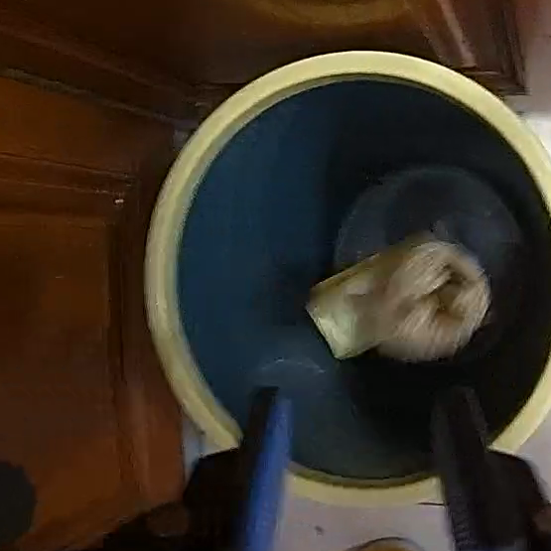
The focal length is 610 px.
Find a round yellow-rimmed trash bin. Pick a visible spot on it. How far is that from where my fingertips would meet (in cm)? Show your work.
Where the fingertips would meet: pixel (365, 412), depth ≈ 12.9 cm
Round yellow-rimmed trash bin: pixel (338, 139), depth ≈ 41.2 cm
Ahead = object depth − fingertip depth = 41.2 − 12.9 = 28.3 cm
Right of the fingertips ≈ -1.6 cm
Down from the fingertips ≈ -10.8 cm
Distance = √(ahead² + right² + down²) = √(28.3² + (-1.6)² + (-10.8)²) = 30.3 cm
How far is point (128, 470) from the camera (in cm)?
45.6
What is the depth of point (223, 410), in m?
0.34
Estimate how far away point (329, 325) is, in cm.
48.5
